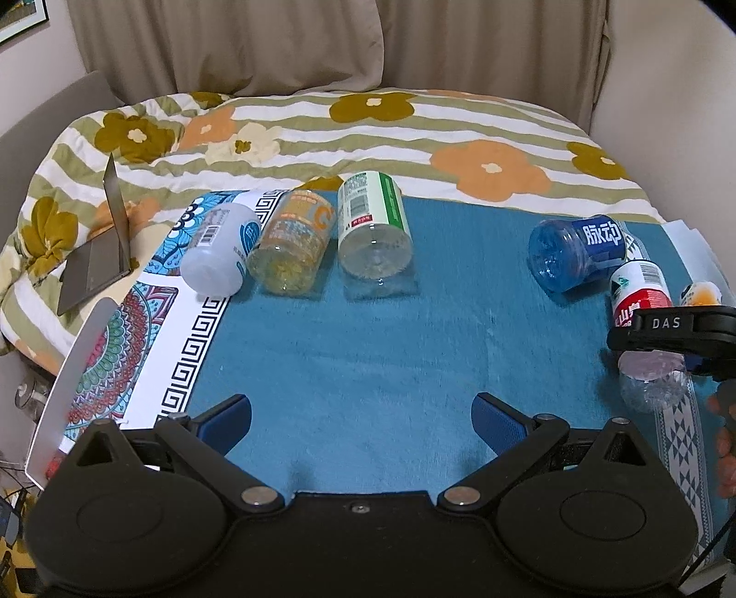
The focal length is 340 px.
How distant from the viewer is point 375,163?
740 millimetres

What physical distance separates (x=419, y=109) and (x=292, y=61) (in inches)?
23.93

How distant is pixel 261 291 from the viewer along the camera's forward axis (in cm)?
30.2

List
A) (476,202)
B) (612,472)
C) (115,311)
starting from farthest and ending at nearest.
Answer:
(476,202) → (115,311) → (612,472)

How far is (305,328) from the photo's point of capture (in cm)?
27.8

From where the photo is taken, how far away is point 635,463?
2.65 inches

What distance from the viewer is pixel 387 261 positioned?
278mm

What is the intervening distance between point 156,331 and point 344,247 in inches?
7.63

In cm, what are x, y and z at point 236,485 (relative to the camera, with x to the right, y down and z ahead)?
(-2.6, 3.5, 6.3)

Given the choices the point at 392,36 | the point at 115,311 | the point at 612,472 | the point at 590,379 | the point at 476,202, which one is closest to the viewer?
the point at 612,472

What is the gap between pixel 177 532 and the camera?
4.5 cm

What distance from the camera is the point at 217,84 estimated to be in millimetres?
1162

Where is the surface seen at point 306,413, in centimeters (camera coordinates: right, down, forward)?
(-3.9, 6.8, 23.8)

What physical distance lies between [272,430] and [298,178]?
66.3 centimetres

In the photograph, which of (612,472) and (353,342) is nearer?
(612,472)

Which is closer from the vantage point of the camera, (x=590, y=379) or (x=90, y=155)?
(x=590, y=379)

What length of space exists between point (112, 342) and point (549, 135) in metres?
1.145

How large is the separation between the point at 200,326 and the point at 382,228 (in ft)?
0.589

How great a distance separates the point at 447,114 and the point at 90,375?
40.40 inches

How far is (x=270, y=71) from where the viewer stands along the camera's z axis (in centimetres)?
109.6

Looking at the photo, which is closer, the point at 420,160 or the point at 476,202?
the point at 476,202

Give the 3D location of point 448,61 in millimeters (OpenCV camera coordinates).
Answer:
(339, -997, 1016)

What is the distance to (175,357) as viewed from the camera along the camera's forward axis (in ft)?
0.876
